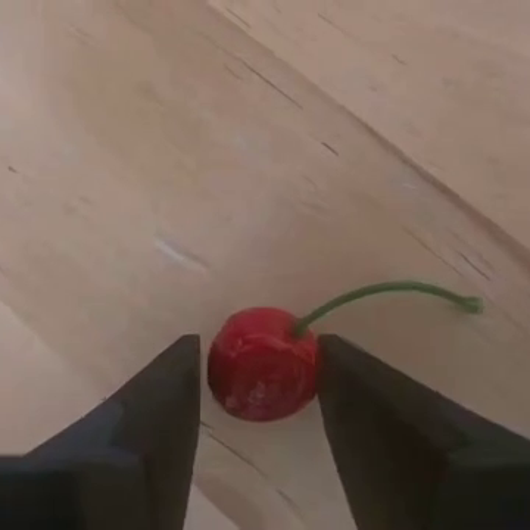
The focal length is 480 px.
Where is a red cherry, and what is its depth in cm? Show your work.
Pixel: (264, 361)
Edge pixels: (264, 308), (264, 420)
Size in the image = 420 - 308 = 112 px
Actual size ≈ 2.4 cm
Distance from the camera = focal length × actual size / size in the image = 480 × 2.4 / 112 = 10.3 cm
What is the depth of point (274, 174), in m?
0.11
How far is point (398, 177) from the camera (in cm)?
10.5
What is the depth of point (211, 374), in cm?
10.1
